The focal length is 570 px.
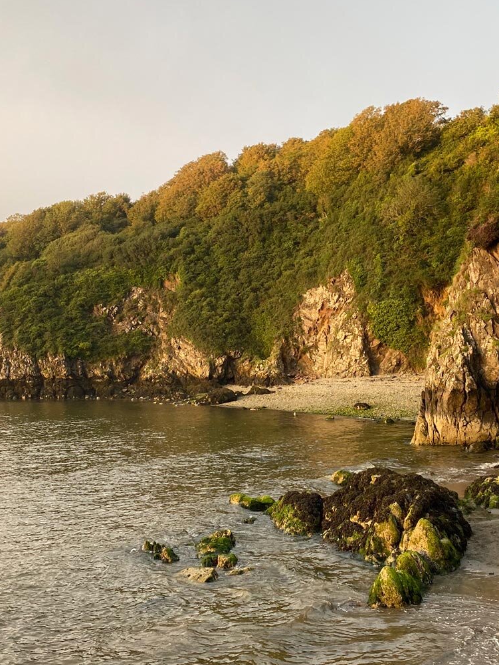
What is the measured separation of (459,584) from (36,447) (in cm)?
3109

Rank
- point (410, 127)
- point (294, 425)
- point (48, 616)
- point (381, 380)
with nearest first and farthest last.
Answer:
point (48, 616) < point (294, 425) < point (381, 380) < point (410, 127)

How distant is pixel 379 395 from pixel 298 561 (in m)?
32.5

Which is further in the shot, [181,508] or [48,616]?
[181,508]

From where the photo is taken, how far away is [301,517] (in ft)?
66.9

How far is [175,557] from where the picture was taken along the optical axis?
18023 millimetres

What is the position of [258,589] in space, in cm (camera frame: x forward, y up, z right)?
(1549, -710, 26)

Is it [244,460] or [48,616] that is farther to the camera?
[244,460]

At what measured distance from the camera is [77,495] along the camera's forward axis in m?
26.6

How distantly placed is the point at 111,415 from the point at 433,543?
41.8 meters

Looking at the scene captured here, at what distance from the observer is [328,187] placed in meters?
74.9

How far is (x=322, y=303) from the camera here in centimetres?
6408

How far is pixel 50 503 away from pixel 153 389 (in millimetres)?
43435

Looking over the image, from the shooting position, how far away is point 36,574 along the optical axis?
17369 millimetres

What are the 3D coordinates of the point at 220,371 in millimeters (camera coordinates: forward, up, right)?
(66238, -4580, -3310)

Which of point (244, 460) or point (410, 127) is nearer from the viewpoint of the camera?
point (244, 460)

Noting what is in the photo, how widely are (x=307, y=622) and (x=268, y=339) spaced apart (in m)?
53.3

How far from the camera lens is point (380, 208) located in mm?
63774

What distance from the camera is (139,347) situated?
7298 centimetres

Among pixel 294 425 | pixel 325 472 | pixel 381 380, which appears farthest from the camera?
pixel 381 380

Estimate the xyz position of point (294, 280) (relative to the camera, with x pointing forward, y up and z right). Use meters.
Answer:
(70.26, 6.36, 5.50)

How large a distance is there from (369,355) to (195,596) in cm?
4400

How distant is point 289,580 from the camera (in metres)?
16.0
